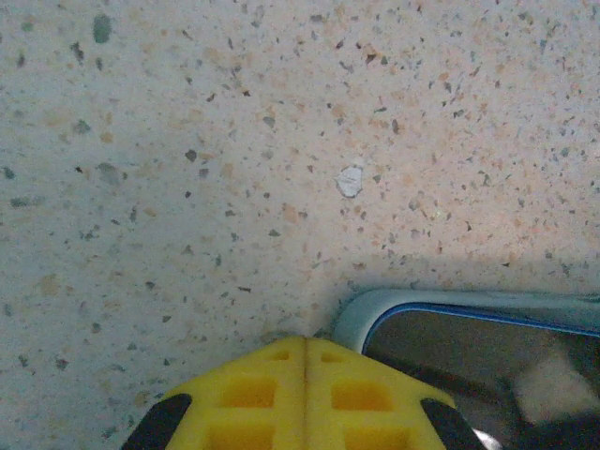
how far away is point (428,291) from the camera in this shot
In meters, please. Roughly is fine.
0.11 meters

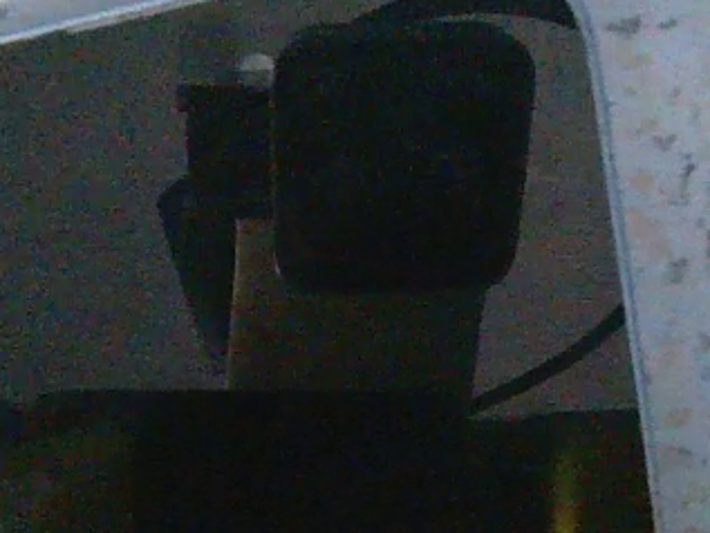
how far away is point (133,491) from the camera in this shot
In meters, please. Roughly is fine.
0.08 meters

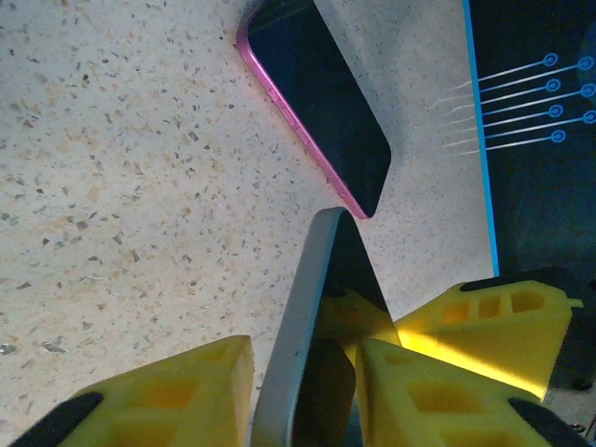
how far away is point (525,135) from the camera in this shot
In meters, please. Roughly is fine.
0.56 meters

